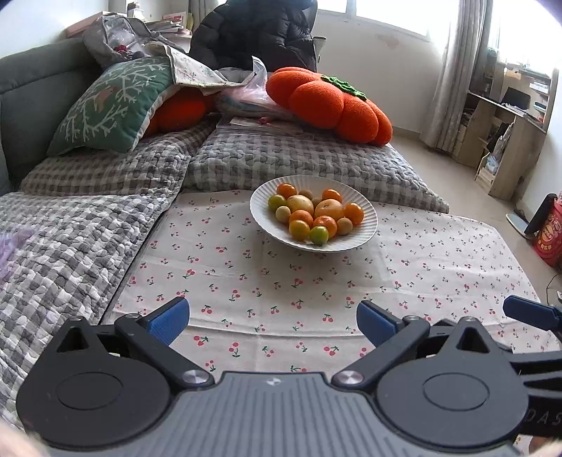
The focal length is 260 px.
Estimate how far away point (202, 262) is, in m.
0.374
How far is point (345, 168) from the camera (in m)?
0.518
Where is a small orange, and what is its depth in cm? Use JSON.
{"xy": [325, 221], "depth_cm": 38.9}
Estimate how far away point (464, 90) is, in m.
1.557
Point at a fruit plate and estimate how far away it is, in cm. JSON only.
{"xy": [364, 232], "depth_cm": 39.3}
